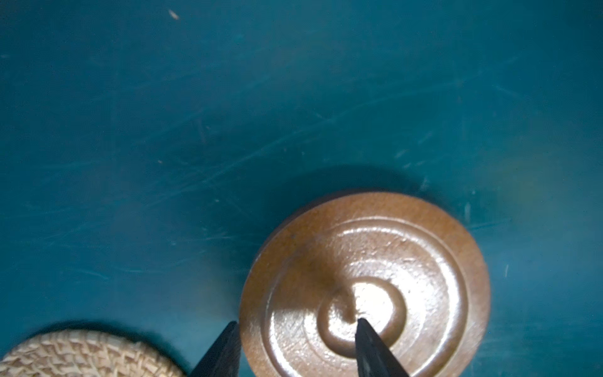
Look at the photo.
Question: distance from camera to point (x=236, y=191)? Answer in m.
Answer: About 0.088 meters.

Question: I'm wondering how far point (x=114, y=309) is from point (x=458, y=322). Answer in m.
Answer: About 0.155 meters.

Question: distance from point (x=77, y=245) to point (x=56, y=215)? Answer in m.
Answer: About 0.014 meters.

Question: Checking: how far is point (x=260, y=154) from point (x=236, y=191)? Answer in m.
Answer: About 0.017 meters.

